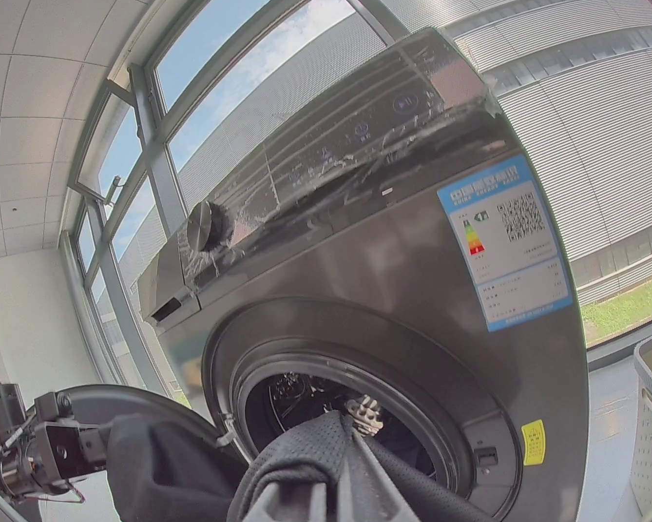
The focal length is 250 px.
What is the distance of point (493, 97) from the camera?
0.134m

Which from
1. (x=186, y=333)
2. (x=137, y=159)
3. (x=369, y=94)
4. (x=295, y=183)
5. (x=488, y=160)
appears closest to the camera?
(x=488, y=160)

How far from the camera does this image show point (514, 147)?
5.49 inches

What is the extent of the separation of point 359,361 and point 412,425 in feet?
0.269

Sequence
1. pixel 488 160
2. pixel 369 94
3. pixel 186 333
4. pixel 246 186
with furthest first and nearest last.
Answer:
pixel 186 333, pixel 246 186, pixel 369 94, pixel 488 160

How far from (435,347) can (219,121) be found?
1583 mm

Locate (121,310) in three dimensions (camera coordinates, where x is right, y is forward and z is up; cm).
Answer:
(-209.7, 212.0, -45.2)

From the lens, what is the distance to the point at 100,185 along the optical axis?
217.9cm

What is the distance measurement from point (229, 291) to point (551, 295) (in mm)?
301

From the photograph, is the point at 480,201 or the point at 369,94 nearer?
the point at 480,201

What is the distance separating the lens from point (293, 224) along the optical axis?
0.725 feet

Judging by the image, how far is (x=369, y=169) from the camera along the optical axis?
0.592ft

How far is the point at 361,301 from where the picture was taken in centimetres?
20.7

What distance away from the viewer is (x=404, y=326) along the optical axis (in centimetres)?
19.5

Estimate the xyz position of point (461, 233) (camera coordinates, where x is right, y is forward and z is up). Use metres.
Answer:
(0.093, 0.163, 0.020)

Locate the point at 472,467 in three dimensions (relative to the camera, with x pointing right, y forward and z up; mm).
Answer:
(148, 179, -200)

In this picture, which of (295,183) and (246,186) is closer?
(295,183)

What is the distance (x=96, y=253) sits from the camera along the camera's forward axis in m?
2.192

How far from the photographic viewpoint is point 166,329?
384mm

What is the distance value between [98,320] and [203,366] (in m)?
3.785

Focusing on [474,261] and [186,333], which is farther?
[186,333]

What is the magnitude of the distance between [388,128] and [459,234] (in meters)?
0.089

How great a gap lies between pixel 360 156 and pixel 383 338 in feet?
0.487
